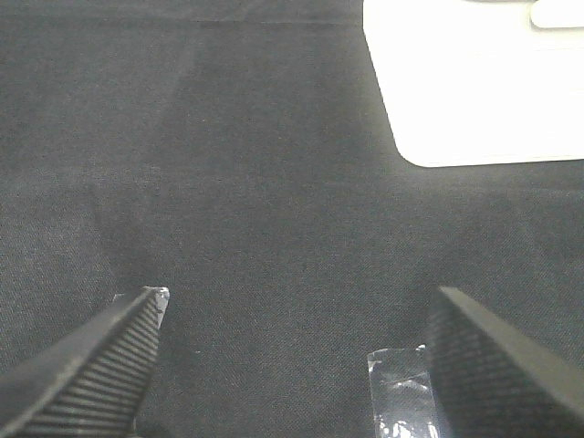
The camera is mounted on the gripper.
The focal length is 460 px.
Along the line the hand is pointing, how far ahead of the fingertips does the dark cloth seen at (273, 182) lie? I need it in inches.
The dark cloth seen at (273, 182): 13.7 in.
Should the TCP slide left or right to align with the dark cloth seen at (273, 182)?
The dark cloth seen at (273, 182)? left.
